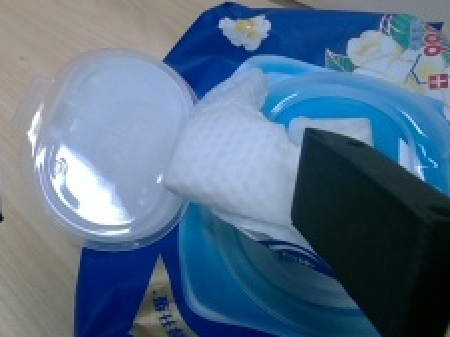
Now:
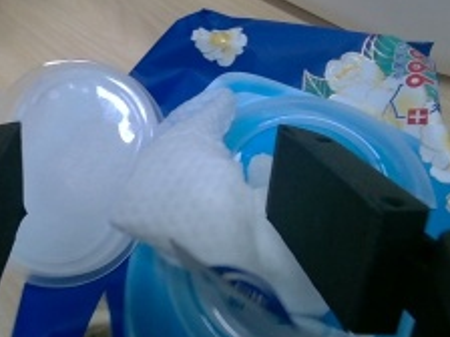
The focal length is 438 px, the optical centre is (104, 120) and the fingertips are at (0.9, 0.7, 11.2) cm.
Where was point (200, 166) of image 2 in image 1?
[245, 130]
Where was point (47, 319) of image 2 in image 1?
[108, 279]
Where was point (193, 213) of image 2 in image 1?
[243, 169]
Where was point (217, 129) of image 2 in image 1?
[255, 102]
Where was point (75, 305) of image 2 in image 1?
[134, 266]
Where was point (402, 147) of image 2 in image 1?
[428, 110]
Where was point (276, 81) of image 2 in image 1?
[301, 61]
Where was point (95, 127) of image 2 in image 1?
[136, 107]
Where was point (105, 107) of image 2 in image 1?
[144, 89]
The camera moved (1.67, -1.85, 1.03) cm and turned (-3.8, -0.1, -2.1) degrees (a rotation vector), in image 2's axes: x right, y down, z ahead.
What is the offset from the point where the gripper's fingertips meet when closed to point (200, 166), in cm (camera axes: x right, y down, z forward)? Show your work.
In image 1: (245, 130)
Lens distortion: small
With the camera's turn undone = (245, 130) rotated by (3.8, 0.1, 2.1) degrees = (246, 106)
Parallax in y = 106 − 166 = -60 px
Pixels from centre = 106 − 120 = -14 px
Depth = (focal length × move down − pixels from centre × move ahead) ÷ parallax = (438 × (-1.85) − (-14) × 1.03) ÷ (-60) = (-810.3 − (-14.42)) ÷ (-60) = -795.88 ÷ (-60) = 13.3 cm
Right of the camera = (x − centre x) × depth ÷ focal length = (200 − 104) × 13.3 ÷ 438 = 2.9 cm
Down from the camera = (y − centre y) × depth ÷ focal length = (166 − 120) × 13.3 ÷ 438 = 1.4 cm
Offset = (right, down, depth) − fingertips = (2.9, 1.4, 13.3) − (0.9, 0.7, 11.2) = (2.0, 0.7, 2.1) cm
Between the fingers? no
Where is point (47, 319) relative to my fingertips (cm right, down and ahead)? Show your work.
In image 1: (108, 279)
Lens distortion: small
With the camera's turn undone = (108, 279) rotated by (3.8, 0.1, 2.1) degrees = (103, 247)
Parallax in y = 247 − 319 = -72 px
Pixels from centre = 247 − 120 = 127 px
Depth = (focal length × move down − pixels from centre × move ahead) ÷ parallax = (438 × (-1.85) − 127 × 1.03) ÷ (-72) = (-810.3 − 130.81) ÷ (-72) = -941.11 ÷ (-72) = 13.1 cm
Right of the camera = (x − centre x) × depth ÷ focal length = (47 − 104) × 13.1 ÷ 438 = -1.7 cm
Down from the camera = (y − centre y) × depth ÷ focal length = (319 − 120) × 13.1 ÷ 438 = 6.0 cm
Offset = (right, down, depth) − fingertips = (-1.7, 6.0, 13.1) − (0.9, 0.7, 11.2) = (-2.6, 5.3, 1.9) cm
Between the fingers? no
